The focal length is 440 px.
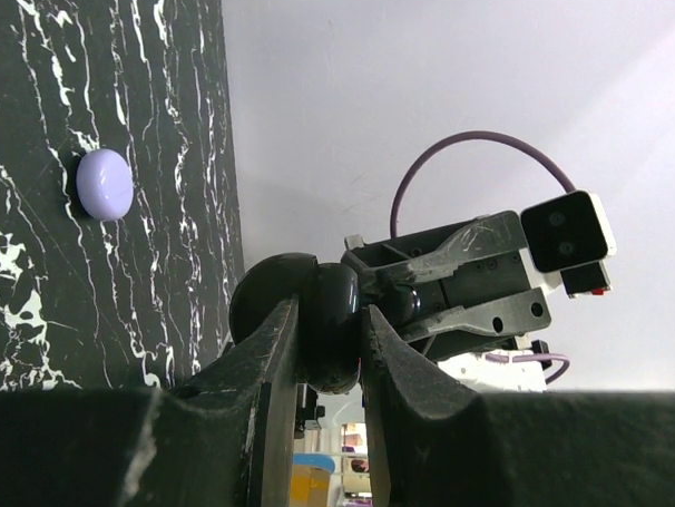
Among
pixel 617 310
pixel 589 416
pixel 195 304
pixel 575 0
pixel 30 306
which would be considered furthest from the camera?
pixel 617 310

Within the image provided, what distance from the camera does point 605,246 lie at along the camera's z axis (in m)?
0.242

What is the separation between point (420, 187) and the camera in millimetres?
739

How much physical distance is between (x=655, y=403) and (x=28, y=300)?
0.941 feet

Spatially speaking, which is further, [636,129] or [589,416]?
[636,129]

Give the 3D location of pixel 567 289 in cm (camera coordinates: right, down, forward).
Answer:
(14.1, 2.2, 26.7)

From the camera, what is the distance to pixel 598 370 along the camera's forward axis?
850mm

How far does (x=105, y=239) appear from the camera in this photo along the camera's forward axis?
1.051ft

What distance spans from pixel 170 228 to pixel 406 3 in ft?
1.575

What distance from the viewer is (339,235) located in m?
0.772

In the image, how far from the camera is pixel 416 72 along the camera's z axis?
2.211ft

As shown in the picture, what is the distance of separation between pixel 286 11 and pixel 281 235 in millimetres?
354

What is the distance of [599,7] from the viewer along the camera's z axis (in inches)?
24.81

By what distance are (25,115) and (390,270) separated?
0.223 m

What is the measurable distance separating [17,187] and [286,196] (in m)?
0.527

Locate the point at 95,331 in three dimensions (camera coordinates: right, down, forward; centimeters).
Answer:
(-17.3, 5.6, 30.7)

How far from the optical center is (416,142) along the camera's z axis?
711 mm

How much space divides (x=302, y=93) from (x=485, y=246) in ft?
1.782

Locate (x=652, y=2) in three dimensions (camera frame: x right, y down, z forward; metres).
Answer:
(0.454, -0.361, 0.625)

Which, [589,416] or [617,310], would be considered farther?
[617,310]

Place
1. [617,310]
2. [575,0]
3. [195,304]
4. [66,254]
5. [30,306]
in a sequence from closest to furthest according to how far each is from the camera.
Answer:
1. [30,306]
2. [66,254]
3. [195,304]
4. [575,0]
5. [617,310]

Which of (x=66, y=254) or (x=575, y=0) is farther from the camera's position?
(x=575, y=0)

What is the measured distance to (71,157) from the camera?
28.0 centimetres
